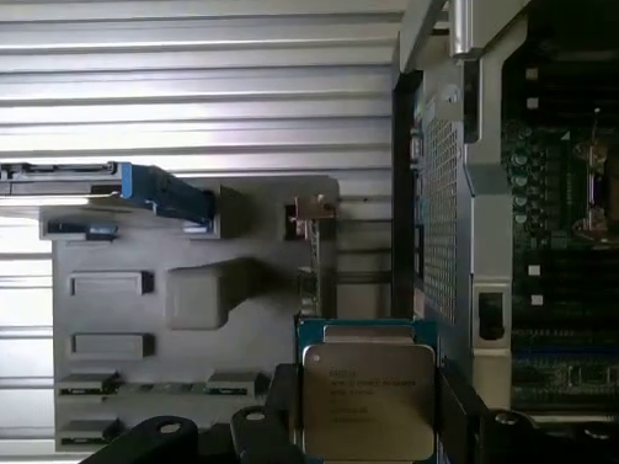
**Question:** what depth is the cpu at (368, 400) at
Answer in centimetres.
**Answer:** 13.8 centimetres

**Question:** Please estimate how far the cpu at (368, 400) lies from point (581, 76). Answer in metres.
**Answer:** 0.317 metres

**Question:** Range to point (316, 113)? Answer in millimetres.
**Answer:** 370 millimetres

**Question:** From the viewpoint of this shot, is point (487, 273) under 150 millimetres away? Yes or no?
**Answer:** no

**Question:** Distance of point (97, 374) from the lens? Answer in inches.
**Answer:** 14.4 inches

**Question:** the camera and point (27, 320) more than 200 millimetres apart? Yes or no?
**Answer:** yes

